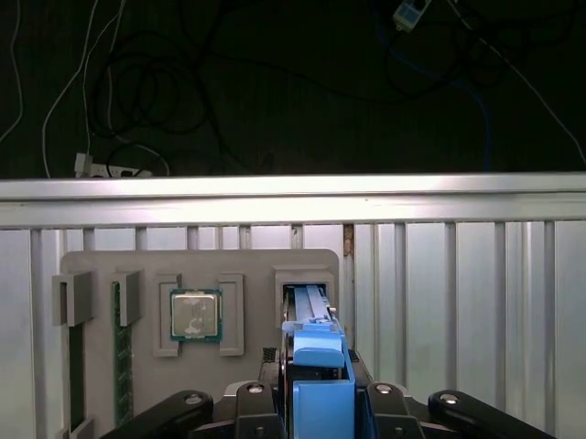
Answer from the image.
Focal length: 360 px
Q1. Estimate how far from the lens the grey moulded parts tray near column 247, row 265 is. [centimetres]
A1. 26.8 cm.

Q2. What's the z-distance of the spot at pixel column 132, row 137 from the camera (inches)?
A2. 43.8 in.

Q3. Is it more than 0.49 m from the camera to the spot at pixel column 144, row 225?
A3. No.

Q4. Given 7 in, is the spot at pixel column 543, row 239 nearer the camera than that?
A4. No.

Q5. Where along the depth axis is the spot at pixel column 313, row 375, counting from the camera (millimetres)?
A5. 127 mm.

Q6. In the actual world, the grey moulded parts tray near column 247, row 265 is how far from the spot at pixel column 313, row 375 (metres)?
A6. 0.149 m.

